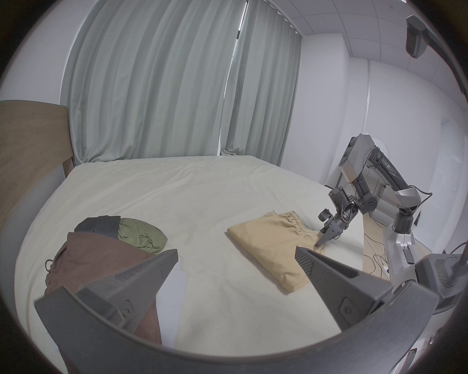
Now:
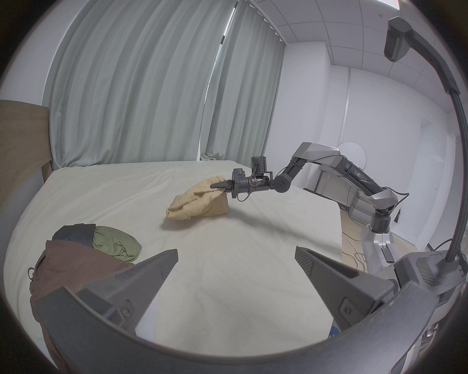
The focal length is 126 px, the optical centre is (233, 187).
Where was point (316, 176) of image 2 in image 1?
[337, 174]
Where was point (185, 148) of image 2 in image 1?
[205, 143]
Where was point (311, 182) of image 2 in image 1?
[332, 179]
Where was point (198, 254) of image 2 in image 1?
[224, 248]
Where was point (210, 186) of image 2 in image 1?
moved
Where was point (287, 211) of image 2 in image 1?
[310, 207]
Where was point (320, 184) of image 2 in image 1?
[341, 182]
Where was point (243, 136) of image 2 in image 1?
[263, 130]
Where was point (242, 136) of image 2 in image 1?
[262, 131]
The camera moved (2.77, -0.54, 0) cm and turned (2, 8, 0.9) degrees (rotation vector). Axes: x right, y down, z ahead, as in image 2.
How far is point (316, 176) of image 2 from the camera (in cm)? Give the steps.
In image 1: (337, 174)
Lens distortion: too large to triangulate
Estimated depth ≈ 223.8 cm
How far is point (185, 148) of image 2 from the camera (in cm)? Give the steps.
In image 1: (205, 143)
Lens distortion: small
Corrected for the turn = (205, 143) rotated by (-2, -8, -0.9) degrees = (186, 147)
Shift in x = 186 - 185 = 1 px, too small to triangulate
Estimated depth ≈ 129.8 cm
